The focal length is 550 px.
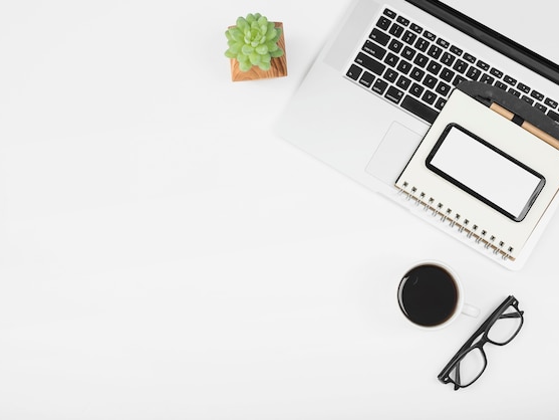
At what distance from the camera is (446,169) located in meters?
0.83

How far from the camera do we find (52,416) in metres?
0.92

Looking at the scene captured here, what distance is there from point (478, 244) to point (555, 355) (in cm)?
23

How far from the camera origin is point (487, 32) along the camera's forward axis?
863mm

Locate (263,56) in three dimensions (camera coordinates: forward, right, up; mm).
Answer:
(791, -23, 222)

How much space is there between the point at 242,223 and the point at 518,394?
1.76ft

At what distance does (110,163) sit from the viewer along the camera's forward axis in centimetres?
91

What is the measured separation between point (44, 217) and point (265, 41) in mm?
469

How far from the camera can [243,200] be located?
0.90 metres

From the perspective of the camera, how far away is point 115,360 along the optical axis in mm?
914

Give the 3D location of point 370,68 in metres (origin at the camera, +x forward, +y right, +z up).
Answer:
(0.86, 0.14, 0.22)

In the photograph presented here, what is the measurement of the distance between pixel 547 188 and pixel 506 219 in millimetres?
79

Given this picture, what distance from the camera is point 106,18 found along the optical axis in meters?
0.91

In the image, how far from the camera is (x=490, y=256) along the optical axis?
872 millimetres

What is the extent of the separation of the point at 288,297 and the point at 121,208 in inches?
12.4

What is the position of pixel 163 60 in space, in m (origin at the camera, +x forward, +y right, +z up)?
(0.91, -0.19, 0.25)

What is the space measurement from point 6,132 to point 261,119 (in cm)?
43

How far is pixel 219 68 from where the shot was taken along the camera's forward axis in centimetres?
90
